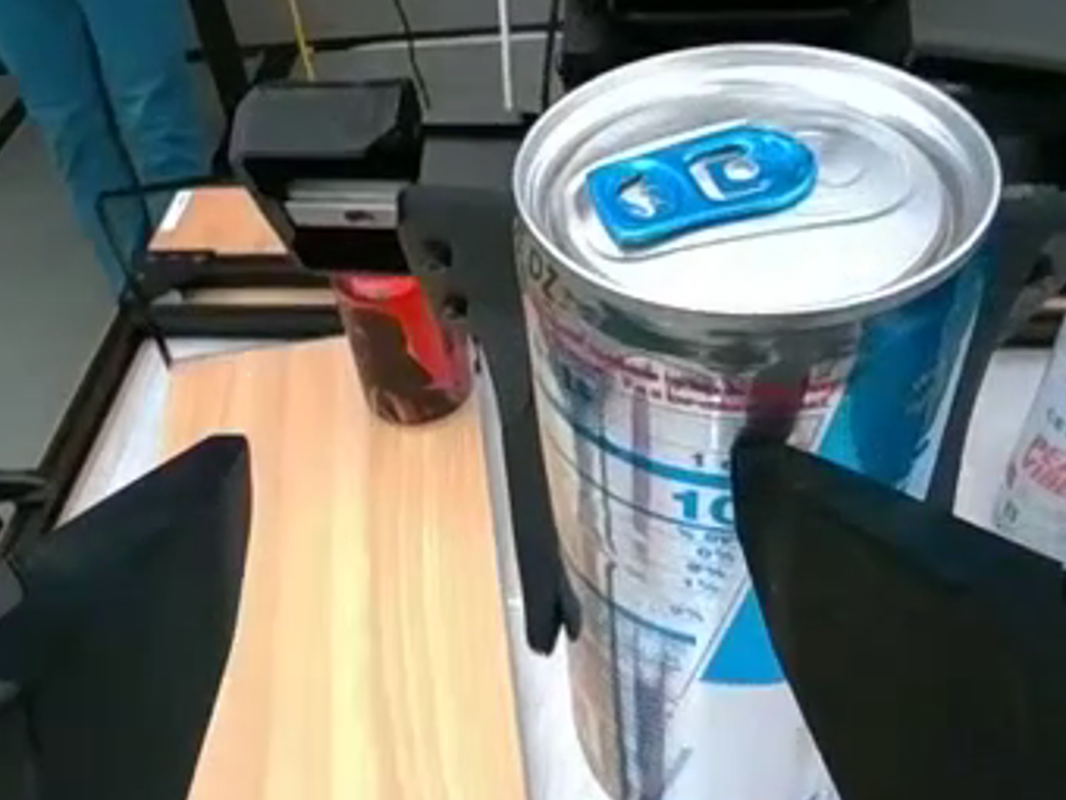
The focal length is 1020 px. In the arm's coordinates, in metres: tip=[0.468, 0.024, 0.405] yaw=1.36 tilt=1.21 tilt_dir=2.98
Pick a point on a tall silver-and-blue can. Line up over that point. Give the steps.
Tall silver-and-blue can: at (741, 381)
Spot straight below the gripper: below the picture
Gap right in the picture ≈ 0.026 m
Gap up in the picture ≈ 0.006 m
Picture right, in the arm's axes = (cos(yaw), sin(yaw)) = (cos(1.36), sin(1.36)) = (0.209, 0.978)
Picture up, in the arm's axes = (-sin(yaw), cos(yaw)) = (-0.978, 0.209)
Move = gap right * picture right + gap up * picture up = 0.026 * (0.209, 0.978) + 0.006 * (-0.978, 0.209) = (0.000, 0.027) m
New position = tip + move = (0.468, 0.024) + (0.000, 0.027) = (0.468, 0.051) m
Distance to move = sqrt(0.000^2 + 0.027^2) = 0.027 m
Lined up before the move (within 0.02 m)? 0.027 >= 0.02, so no
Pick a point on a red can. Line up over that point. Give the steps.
Red can: at (402, 340)
Spot straight below the gripper: below the picture
Gap right in the picture ≈ -0.053 m
Gap up in the picture ≈ 0.320 m
Picture right, in the arm's axes = (cos(yaw), sin(yaw)) = (cos(1.36), sin(1.36)) = (0.209, 0.978)
Picture up, in the arm's axes = (-sin(yaw), cos(yaw)) = (-0.978, 0.209)
Move = gap right * picture right + gap up * picture up = -0.053 * (0.209, 0.978) + 0.320 * (-0.978, 0.209) = (-0.324, 0.015) m
New position = tip + move = (0.468, 0.024) + (-0.324, 0.015) = (0.144, 0.039) m
Distance to move = sqrt((-0.324)^2 + 0.015^2) = 0.324 m
Lined up before the move (within 0.02 m)? 0.324 >= 0.02, so no
